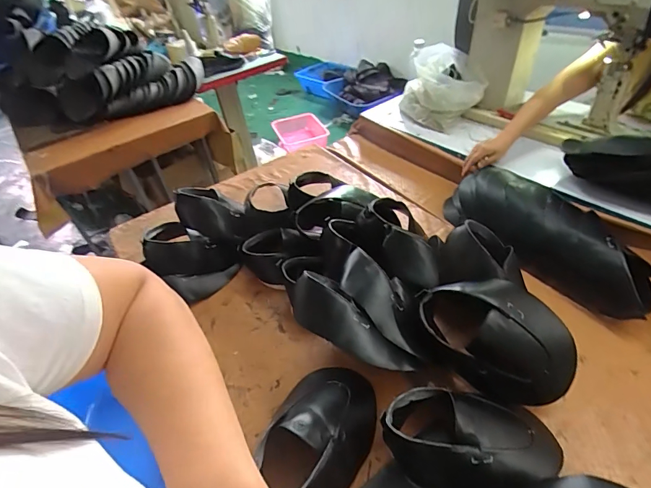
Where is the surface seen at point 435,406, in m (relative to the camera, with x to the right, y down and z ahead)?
(0.170, 0.252, 0.603)

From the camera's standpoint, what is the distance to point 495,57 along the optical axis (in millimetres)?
1145

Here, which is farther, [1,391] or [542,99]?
[542,99]

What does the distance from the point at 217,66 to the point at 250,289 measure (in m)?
1.382

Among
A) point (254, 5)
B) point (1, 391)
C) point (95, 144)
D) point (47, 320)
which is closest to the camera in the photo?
point (1, 391)

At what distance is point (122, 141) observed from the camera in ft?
4.943

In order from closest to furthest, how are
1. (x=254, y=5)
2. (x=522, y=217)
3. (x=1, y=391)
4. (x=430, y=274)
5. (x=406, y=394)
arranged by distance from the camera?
(x=1, y=391) < (x=406, y=394) < (x=430, y=274) < (x=522, y=217) < (x=254, y=5)

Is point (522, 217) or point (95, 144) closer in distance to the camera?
point (522, 217)

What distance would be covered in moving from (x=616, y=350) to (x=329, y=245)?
0.535m

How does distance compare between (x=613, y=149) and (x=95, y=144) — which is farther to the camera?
(x=95, y=144)

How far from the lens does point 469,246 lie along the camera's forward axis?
2.187ft

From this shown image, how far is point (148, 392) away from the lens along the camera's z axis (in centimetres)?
30.7

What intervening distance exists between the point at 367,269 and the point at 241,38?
5.810 feet

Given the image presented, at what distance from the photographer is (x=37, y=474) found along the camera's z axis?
0.196 metres

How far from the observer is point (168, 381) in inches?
12.10

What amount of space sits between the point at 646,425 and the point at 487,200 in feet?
1.689

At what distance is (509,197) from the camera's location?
2.871 feet

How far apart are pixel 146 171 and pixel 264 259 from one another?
123.8cm

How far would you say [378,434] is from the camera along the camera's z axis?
23.77 inches

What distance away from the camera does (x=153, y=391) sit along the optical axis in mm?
306

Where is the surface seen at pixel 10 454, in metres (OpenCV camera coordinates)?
(-0.147, 0.099, 0.194)

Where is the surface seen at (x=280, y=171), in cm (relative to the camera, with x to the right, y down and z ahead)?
(-13.8, -22.3, 123.9)

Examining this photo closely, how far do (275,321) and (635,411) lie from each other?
24.54 inches
